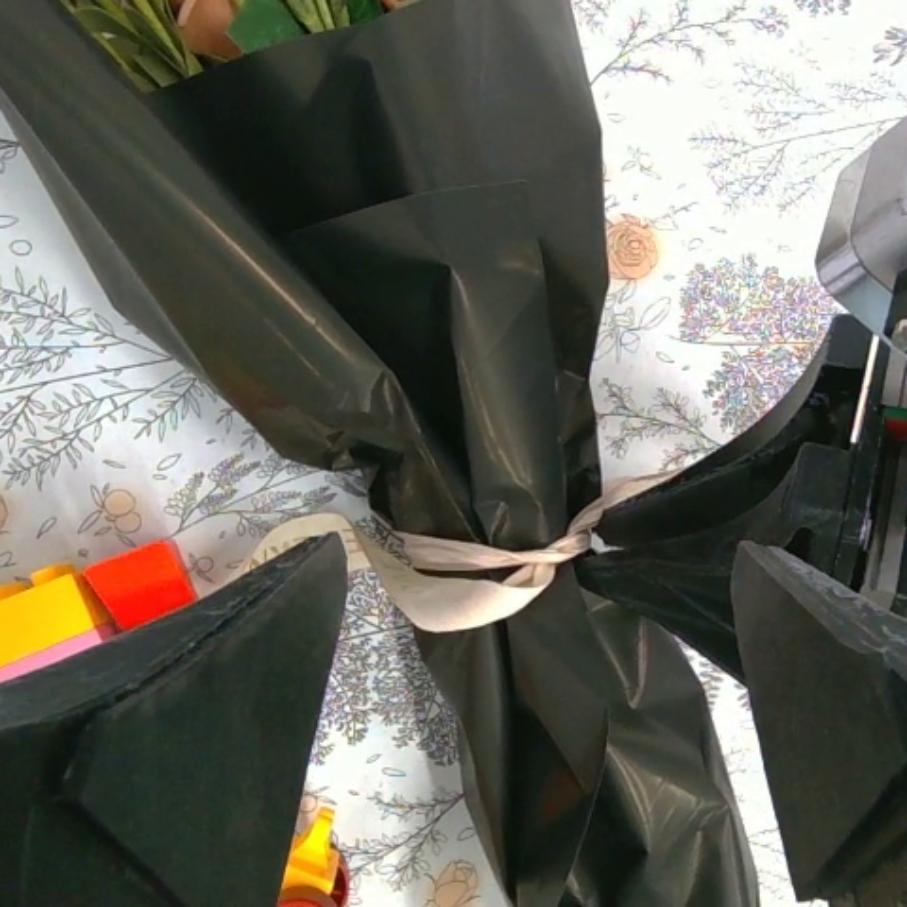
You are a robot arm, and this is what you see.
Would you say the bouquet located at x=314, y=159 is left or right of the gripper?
Left.
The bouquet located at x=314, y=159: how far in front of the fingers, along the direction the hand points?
14.1 cm.
